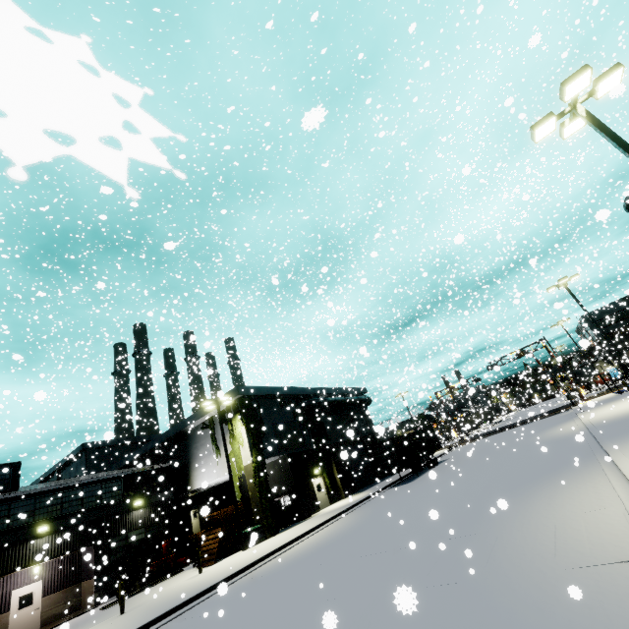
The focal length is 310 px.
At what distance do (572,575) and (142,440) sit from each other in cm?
5252

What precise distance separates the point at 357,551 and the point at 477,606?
23.7ft

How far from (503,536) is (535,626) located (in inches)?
165

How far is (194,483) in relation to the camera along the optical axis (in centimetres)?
2766

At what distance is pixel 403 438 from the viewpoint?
29172 mm

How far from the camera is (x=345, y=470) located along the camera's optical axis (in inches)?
1258

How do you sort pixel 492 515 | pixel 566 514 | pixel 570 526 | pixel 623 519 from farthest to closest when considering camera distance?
pixel 492 515 → pixel 566 514 → pixel 570 526 → pixel 623 519

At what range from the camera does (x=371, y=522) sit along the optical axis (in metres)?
15.8

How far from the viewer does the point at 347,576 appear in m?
9.40

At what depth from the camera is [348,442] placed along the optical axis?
114 ft

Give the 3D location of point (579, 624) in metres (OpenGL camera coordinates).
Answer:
(3.58, -4.19, -4.25)

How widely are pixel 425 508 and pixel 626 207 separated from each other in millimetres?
30308

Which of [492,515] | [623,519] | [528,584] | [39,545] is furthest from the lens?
[39,545]

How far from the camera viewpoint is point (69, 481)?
24672mm

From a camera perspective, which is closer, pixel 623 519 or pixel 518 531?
pixel 623 519

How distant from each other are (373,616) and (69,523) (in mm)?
24580

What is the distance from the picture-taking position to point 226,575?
14.3 metres

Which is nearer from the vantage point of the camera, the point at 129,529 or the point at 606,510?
the point at 606,510

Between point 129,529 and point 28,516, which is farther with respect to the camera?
point 129,529

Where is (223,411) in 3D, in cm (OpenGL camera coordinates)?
(-781, -832, -2703)

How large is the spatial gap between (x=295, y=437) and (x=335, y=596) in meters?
21.3

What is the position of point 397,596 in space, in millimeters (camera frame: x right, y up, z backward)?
(593, -2009, -2244)

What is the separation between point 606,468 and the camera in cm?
1033
